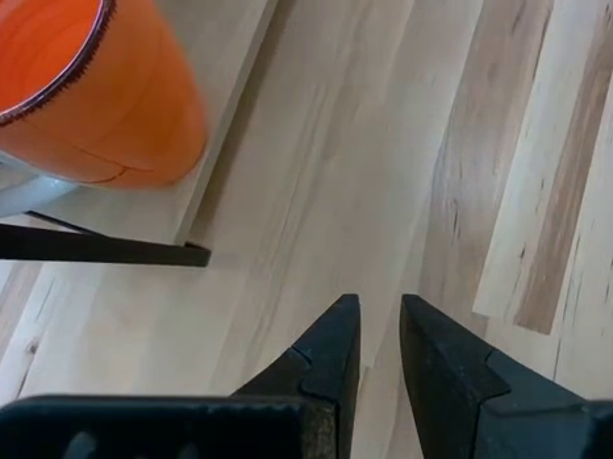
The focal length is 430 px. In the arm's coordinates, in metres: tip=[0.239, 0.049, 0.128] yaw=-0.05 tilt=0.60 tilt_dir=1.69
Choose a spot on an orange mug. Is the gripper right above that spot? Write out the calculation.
Orange mug: pixel (61, 87)
Going straight down, the gripper lands at: (393, 331)
Gap right in the image ≈ -0.093 m
Gap up in the image ≈ 0.066 m
Image right, in the arm's axes = (cos(yaw), sin(yaw)) = (cos(-0.05), sin(-0.05)) = (0.999, -0.050)
Image up, in the arm's axes = (-sin(yaw), cos(yaw)) = (0.050, 0.999)
Move = gap right * image right + gap up * image up = -0.093 * (0.999, -0.050) + 0.066 * (0.050, 0.999) = (-0.090, 0.071) m
Target = tip + move = (0.239, 0.049) + (-0.090, 0.071) = (0.149, 0.120) m
Length of the move = sqrt((-0.090)^2 + 0.071^2) = 0.115 m
Lined up (within 0.02 m)? 0.115 >= 0.02, so no
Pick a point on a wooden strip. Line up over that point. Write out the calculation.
Wooden strip: pixel (549, 171)
Going straight down, the gripper lands at: (393, 331)
Gap right in the image ≈ 0.095 m
Gap up in the image ≈ 0.091 m
Image right, in the arm's axes = (cos(yaw), sin(yaw)) = (cos(-0.05), sin(-0.05)) = (0.999, -0.050)
Image up, in the arm's axes = (-sin(yaw), cos(yaw)) = (0.050, 0.999)
Move = gap right * image right + gap up * image up = 0.095 * (0.999, -0.050) + 0.091 * (0.050, 0.999) = (0.099, 0.086) m
Target = tip + move = (0.239, 0.049) + (0.099, 0.086) = (0.338, 0.135) m
Length of the move = sqrt(0.099^2 + 0.086^2) = 0.131 m
Lined up to begin with (within 0.02 m)? 0.131 >= 0.02, so no
